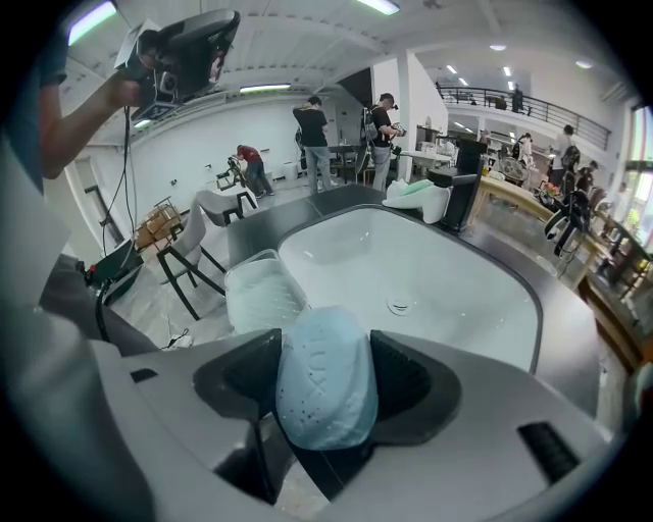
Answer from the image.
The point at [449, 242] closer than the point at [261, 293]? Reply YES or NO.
NO
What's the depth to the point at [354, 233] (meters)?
Roughly 0.40m.
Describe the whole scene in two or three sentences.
A gripper holds a pale blue, rounded object with small holes in front of a white basin set in a dark grey surround. Behind it is a large, bright room with white walls, where several people stand near chairs, tables and equipment. At the upper left, a person's hand holds up a dark device with a cable hanging from it.
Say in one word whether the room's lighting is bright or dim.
Bright
